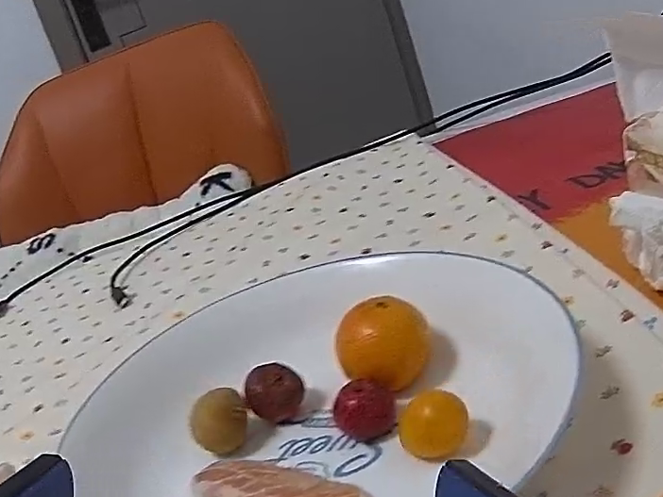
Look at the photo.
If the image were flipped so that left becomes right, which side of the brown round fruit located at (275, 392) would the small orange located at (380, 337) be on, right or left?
left

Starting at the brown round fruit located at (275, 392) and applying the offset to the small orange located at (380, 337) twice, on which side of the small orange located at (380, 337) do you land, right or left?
right

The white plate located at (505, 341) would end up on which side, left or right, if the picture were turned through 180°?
left

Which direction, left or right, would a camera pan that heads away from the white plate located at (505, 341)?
left

